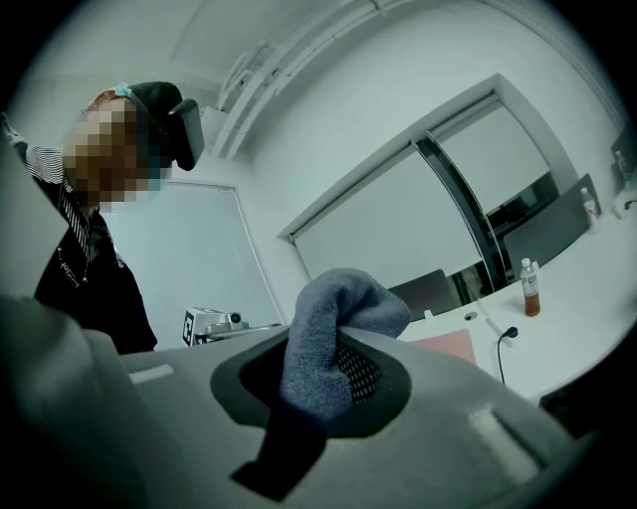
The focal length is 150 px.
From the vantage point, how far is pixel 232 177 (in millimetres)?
1333

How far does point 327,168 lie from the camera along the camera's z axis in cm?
99.2

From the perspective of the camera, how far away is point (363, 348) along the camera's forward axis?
73 mm

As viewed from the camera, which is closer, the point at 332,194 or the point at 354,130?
the point at 354,130

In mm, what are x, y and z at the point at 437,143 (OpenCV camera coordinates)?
(773, -709, 694)

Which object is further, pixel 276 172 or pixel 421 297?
pixel 276 172

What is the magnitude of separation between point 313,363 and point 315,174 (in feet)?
3.897

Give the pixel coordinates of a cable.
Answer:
(512, 332)

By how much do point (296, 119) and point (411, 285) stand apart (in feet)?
5.279

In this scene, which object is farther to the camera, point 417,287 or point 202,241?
point 202,241

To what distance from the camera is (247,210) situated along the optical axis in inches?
51.99

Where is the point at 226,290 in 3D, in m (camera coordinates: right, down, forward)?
(-0.636, 0.266, 0.930)

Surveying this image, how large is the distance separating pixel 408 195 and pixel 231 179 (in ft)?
5.188

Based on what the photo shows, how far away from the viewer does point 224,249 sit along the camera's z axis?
1.038m

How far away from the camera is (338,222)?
1174mm

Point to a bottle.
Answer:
(531, 282)

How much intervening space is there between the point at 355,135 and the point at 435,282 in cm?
101.1

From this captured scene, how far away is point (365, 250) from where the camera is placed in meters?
1.071

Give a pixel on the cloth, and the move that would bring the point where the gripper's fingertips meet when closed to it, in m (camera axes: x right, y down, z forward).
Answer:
(333,327), offset (0.017, -0.003, -0.013)

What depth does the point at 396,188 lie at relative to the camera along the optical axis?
879 mm
